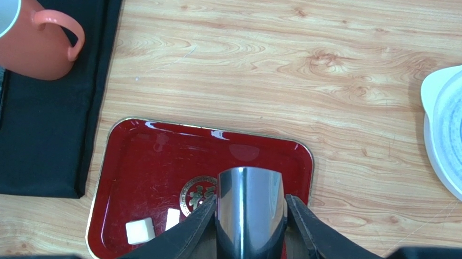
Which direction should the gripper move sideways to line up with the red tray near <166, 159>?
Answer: Left
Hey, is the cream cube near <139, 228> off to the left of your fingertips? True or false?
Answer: True
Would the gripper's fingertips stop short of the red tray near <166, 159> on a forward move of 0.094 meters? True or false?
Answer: True
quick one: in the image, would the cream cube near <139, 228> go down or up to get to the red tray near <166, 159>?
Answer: Up
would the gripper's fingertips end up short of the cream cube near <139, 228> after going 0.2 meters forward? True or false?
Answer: False
